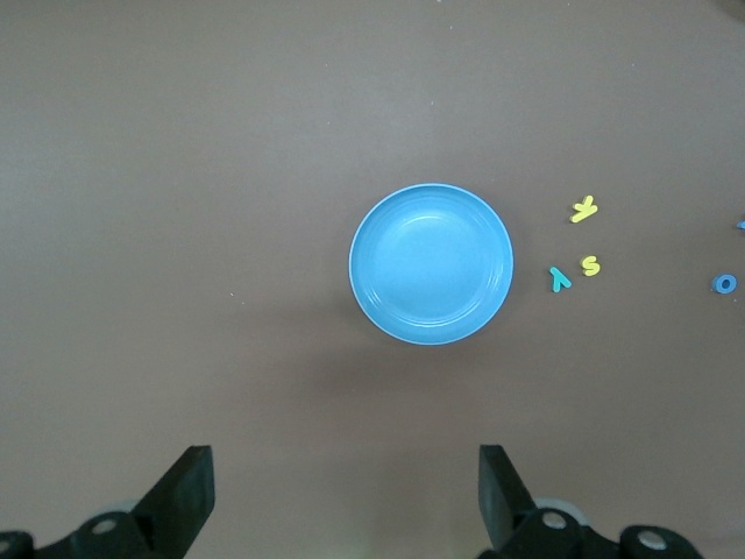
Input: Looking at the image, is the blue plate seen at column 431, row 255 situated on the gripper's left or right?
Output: right
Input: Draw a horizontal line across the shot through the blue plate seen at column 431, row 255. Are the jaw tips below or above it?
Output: below
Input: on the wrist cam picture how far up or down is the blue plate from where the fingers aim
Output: up by 0.063m
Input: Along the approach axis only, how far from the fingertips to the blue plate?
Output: 0.403m
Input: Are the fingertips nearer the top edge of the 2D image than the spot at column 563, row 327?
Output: no
